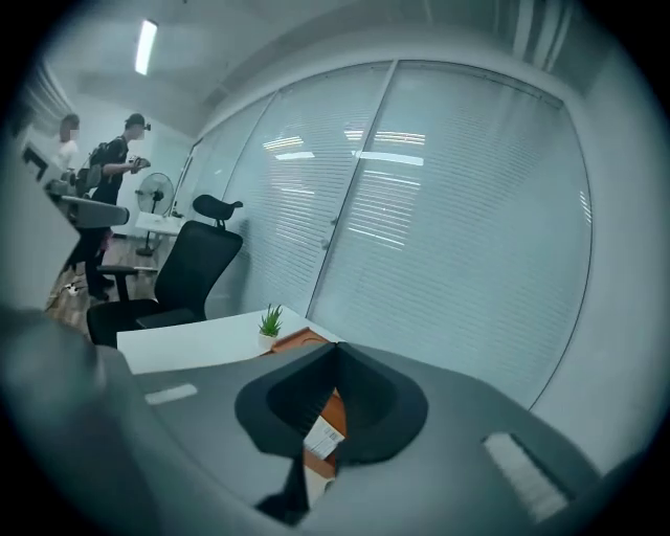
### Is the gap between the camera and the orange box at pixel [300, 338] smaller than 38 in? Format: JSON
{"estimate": true}

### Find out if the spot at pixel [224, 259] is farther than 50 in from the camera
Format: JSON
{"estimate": false}

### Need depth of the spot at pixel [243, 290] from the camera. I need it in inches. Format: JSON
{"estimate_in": 35}

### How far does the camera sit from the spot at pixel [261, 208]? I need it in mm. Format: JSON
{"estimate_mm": 838}

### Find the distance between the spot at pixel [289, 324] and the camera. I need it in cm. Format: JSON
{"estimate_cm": 60}

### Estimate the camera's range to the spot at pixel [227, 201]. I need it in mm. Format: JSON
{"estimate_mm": 996}

